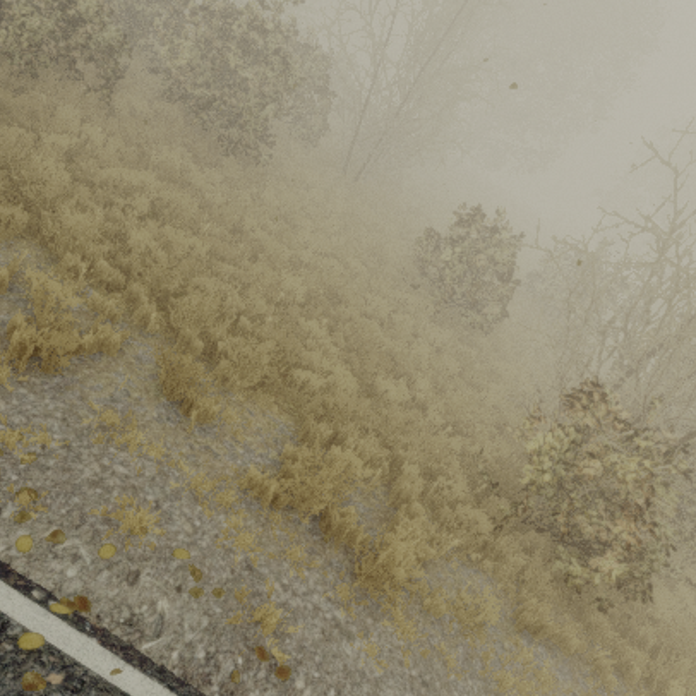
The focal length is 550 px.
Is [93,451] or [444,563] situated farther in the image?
[444,563]

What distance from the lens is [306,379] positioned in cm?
753

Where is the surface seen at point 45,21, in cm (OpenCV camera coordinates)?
(-531, -574, 970)

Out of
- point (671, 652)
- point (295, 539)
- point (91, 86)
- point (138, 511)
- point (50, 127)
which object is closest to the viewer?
point (138, 511)

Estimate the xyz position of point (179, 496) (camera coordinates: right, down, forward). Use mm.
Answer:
(-1614, 1420, 5256)

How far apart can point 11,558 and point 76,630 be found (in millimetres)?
743

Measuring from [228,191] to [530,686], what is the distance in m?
10.4

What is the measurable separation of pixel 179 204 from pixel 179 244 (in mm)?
1447

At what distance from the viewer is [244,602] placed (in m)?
4.74

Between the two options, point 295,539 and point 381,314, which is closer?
point 295,539

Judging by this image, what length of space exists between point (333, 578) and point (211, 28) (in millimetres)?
12702

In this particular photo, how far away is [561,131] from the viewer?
35.0 m

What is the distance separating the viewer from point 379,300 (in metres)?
11.1

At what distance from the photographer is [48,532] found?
430 centimetres

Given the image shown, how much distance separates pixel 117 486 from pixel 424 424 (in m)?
5.04

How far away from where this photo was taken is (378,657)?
16.8ft

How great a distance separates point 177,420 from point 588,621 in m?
5.99

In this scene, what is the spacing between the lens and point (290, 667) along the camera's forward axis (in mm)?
4565

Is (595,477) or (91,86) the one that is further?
(91,86)

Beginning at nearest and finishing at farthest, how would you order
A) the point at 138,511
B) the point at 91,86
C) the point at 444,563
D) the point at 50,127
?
the point at 138,511 < the point at 444,563 < the point at 50,127 < the point at 91,86

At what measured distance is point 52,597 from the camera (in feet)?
12.8

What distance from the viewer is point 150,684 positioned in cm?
375

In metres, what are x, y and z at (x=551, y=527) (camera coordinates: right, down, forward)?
(3.08, 2.71, 8.28)
